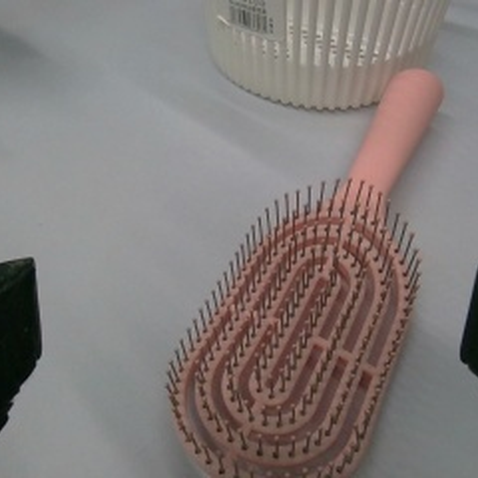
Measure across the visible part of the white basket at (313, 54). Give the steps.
Real size: about 12.9 cm
Edges: (214, 54), (427, 54)
Apparent size = 427 - 214 = 213 px
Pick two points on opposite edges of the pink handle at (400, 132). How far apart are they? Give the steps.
Real size: about 2.4 cm
Edges: (375, 119), (419, 142)
Apparent size = sqrt((419 - 375)^2 + (142 - 119)^2) = 50 px
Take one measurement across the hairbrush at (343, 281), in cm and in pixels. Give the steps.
Real size: about 7.7 cm
Edges: (239, 247), (411, 304)
Apparent size = sqrt((411 - 239)^2 + (304 - 247)^2) = 181 px
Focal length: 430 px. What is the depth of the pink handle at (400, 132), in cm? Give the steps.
Distance from the camera = focal length * real size / apparent size = 430 * 2.4 / 50 = 20.6 cm
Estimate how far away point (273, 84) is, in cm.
26.2
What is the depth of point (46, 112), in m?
0.30
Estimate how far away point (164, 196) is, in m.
0.23
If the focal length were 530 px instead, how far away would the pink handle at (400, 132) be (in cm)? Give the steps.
Distance from the camera = focal length * real size / apparent size = 530 * 2.4 / 50 = 25.4 cm
